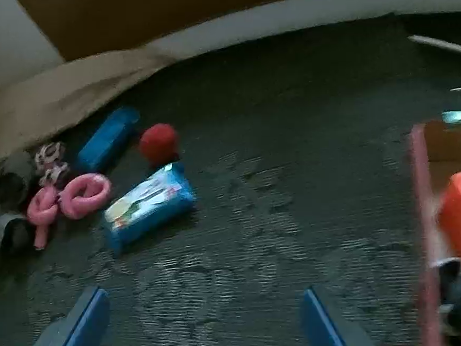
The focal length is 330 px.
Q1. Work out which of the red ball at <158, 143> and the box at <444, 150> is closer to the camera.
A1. the box

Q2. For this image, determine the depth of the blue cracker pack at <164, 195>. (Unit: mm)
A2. 302 mm

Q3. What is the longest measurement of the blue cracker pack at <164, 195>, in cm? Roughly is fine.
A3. 10 cm

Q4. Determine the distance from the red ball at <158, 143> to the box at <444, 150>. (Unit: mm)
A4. 271 mm

